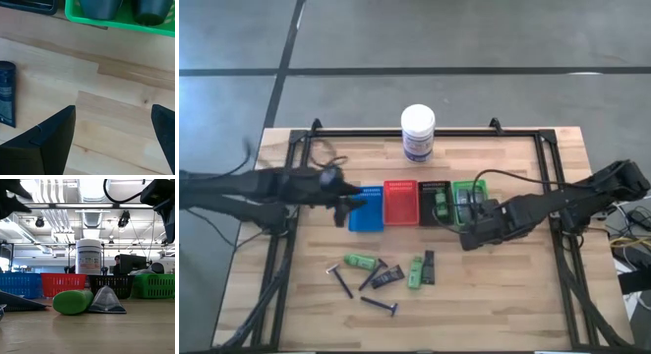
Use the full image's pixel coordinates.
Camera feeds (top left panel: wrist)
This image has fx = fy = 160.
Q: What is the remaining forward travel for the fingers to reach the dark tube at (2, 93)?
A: 10.6 centimeters.
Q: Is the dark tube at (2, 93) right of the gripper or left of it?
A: Left.
